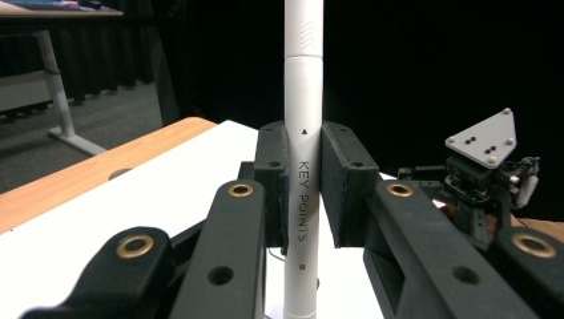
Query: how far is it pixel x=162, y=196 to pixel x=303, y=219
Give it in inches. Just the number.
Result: 13.0
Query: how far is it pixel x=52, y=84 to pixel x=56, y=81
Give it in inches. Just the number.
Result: 0.9
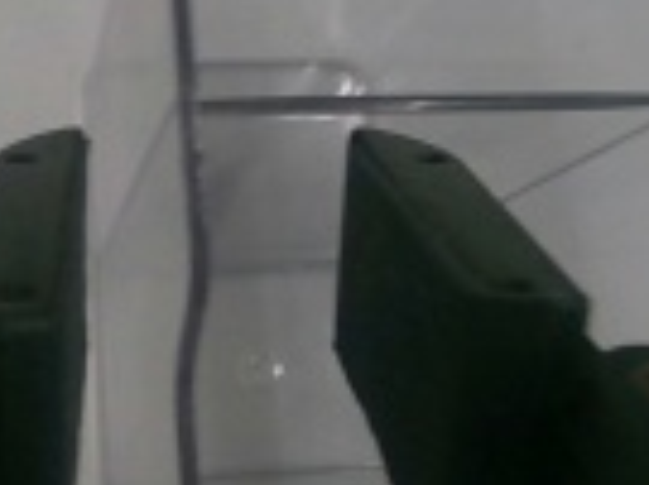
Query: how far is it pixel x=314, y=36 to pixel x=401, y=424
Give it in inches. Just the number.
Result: 5.8
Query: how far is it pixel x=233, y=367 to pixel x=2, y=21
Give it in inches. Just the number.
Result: 3.3
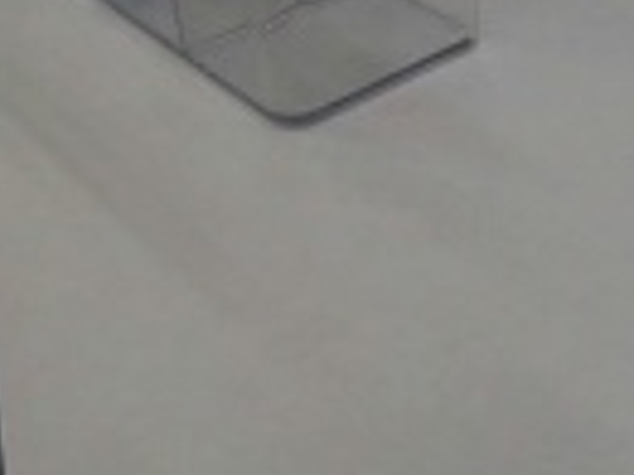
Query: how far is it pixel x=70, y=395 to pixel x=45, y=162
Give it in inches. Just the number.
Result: 2.7
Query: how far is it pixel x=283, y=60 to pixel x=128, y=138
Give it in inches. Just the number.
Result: 1.5
